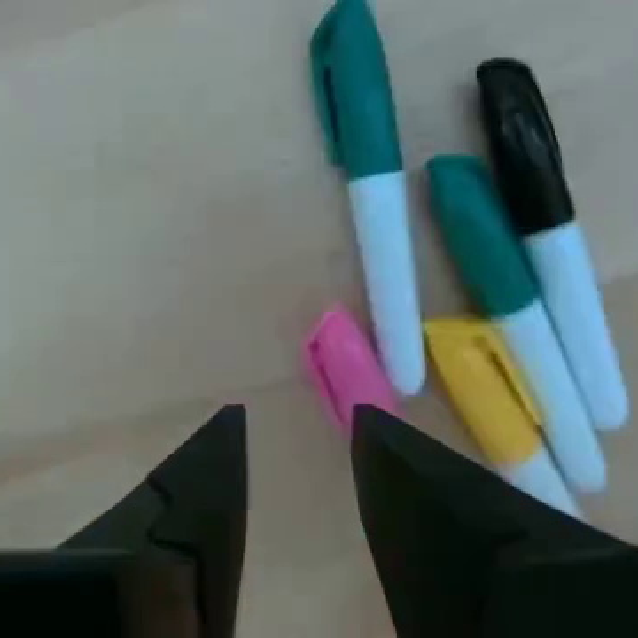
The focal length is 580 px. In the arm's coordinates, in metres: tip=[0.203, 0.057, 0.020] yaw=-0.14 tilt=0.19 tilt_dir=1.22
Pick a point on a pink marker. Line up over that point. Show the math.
Pink marker: at (339, 365)
Spot straight below the gripper: (273, 374)
Gap right in the image ~ 0.016 m
Gap up in the image ~ 0.003 m
Image right, in the arm's axes = (cos(yaw), sin(yaw)) = (cos(-0.14), sin(-0.14)) = (0.990, -0.140)
Image up, in the arm's axes = (-sin(yaw), cos(yaw)) = (0.140, 0.990)
Move = gap right * image right + gap up * image up = 0.016 * (0.990, -0.140) + 0.003 * (0.140, 0.990) = (0.016, 0.001) m
Goal = tip + move = (0.203, 0.057) + (0.016, 0.001) = (0.219, 0.058) m
Length of the move = sqrt(0.016**2 + 0.001**2) = 0.016 m
Lined up already (within 0.02 m)? 0.016 < 0.02, so yes
